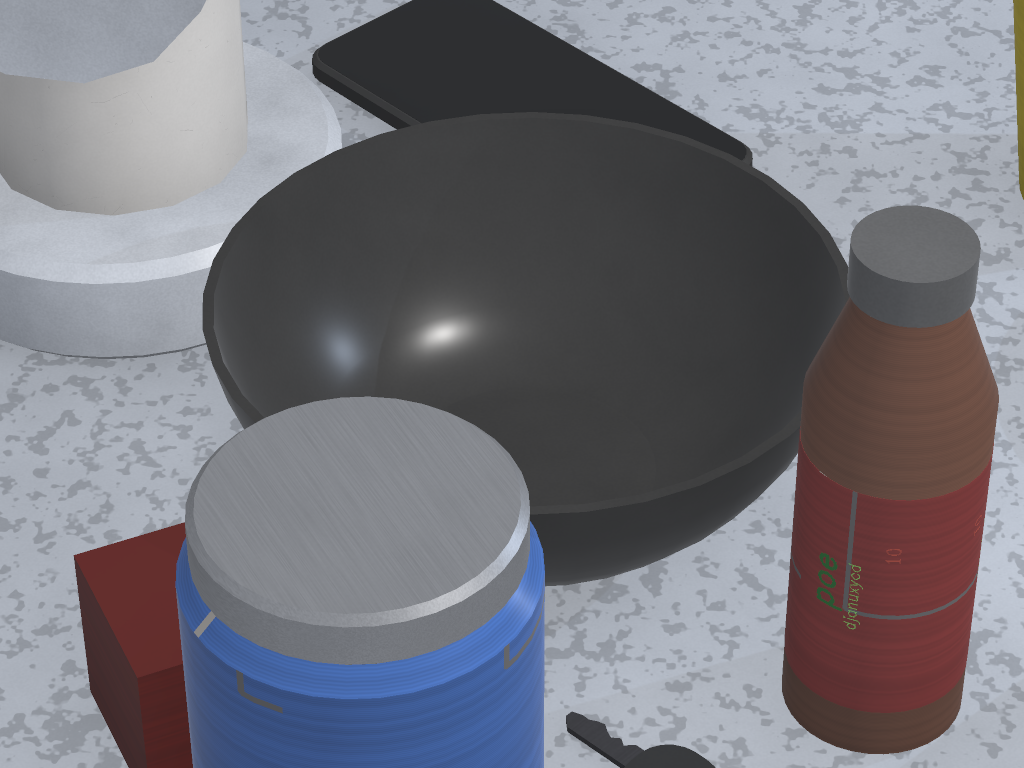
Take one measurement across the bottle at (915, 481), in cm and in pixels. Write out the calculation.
True size ≈ 4.6 cm
Opposite edges: (797, 472), (988, 487)
Apparent size = sqrt((988 - 797)^2 + (487 - 472)^2) = 192 px
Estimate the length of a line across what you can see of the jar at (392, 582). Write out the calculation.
True size ≈ 8.2 cm
Opposite edges: (176, 582), (544, 582)
Apparent size = 544 - 176 = 368 px
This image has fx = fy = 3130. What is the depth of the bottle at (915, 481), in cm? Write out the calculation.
Depth = focal length * true size / apparent size = 3130 * 4.6 / 192 = 75.0 cm
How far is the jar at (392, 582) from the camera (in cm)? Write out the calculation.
Depth = focal length * true size / apparent size = 3130 * 8.2 / 368 = 69.7 cm
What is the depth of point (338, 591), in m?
0.66
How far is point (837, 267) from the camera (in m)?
0.85
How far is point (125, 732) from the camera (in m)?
0.79
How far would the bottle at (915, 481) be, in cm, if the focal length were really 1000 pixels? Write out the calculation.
Depth = focal length * true size / apparent size = 1000 * 4.6 / 192 = 24.0 cm
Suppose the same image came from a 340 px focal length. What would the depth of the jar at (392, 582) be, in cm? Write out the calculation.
Depth = focal length * true size / apparent size = 340 * 8.2 / 368 = 7.6 cm
